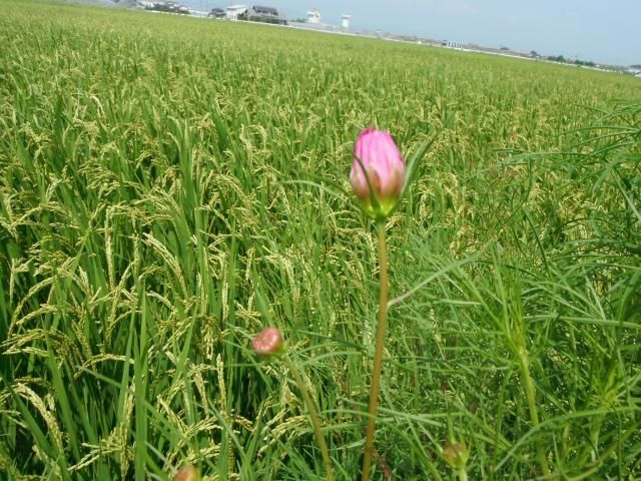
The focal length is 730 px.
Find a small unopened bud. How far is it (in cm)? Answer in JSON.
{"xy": [377, 172], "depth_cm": 22.1}
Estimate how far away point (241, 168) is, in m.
0.244
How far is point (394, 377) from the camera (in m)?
0.227
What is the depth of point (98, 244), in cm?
23.6
